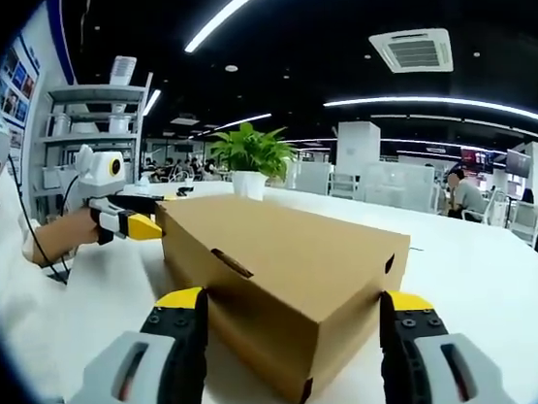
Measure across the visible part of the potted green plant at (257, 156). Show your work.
Actual span ≈ 25.2 cm
Edges: (231, 169), (285, 143)
Span in the image = √((285 − 231)² + (169 − 143)²) = 60 px
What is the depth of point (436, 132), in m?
4.369
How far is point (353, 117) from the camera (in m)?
4.926
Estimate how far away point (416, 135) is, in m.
4.768
